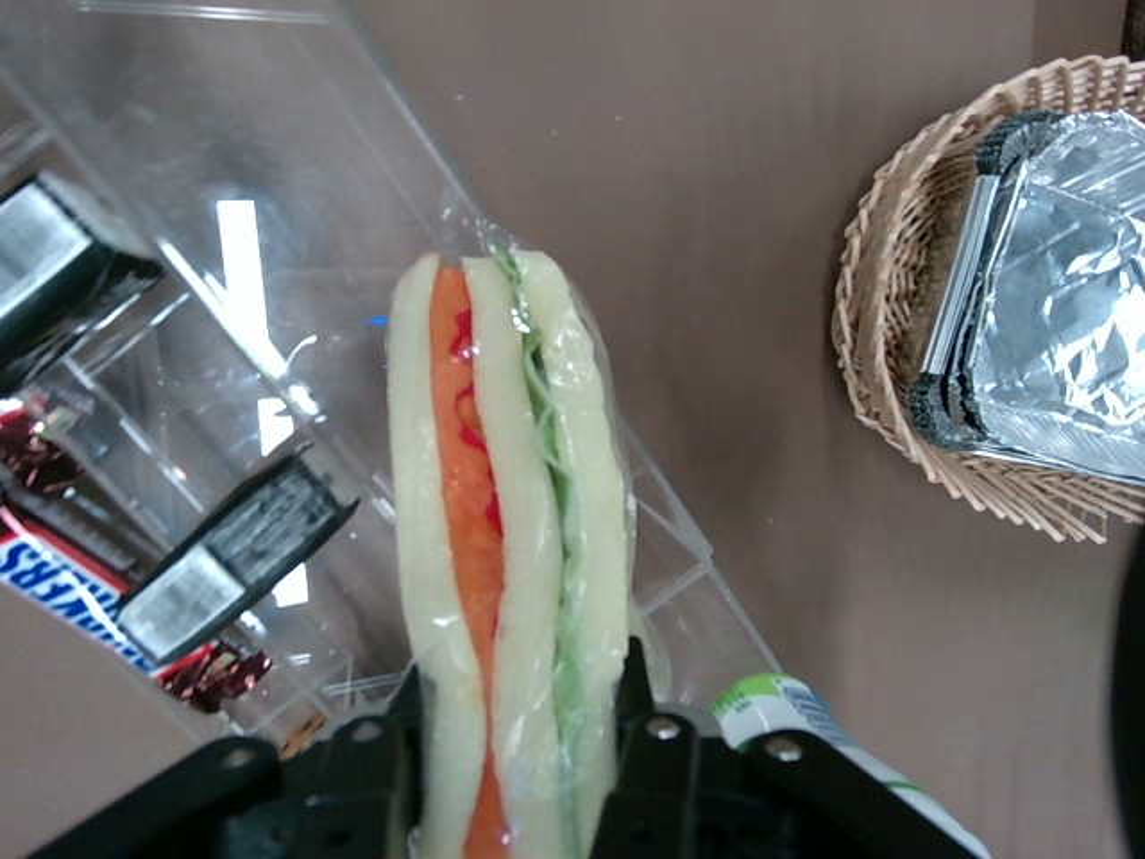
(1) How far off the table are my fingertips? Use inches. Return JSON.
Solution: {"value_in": 8.4}
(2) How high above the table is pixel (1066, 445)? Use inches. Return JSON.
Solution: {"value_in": 2.8}
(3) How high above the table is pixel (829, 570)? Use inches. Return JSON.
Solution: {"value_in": 0.0}
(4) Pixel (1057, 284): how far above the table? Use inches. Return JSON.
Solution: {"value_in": 2.2}
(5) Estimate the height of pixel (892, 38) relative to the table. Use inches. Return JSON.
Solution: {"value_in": 0.0}
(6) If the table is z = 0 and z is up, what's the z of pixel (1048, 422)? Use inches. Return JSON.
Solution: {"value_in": 2.7}
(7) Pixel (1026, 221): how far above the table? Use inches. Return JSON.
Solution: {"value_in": 2.6}
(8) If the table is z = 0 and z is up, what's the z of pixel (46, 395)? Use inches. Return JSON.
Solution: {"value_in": 1.7}
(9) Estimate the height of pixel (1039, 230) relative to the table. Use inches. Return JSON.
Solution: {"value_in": 2.4}
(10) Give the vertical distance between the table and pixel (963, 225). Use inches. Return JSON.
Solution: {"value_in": 2.5}
